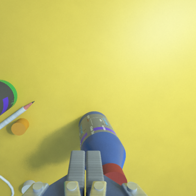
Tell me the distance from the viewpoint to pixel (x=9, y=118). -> about 0.255 m
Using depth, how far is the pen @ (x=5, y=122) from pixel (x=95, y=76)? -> about 0.175 m
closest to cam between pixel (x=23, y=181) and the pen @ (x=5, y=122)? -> the pen @ (x=5, y=122)
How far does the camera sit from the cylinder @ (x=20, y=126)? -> about 0.248 m
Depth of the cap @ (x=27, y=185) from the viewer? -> about 0.284 m
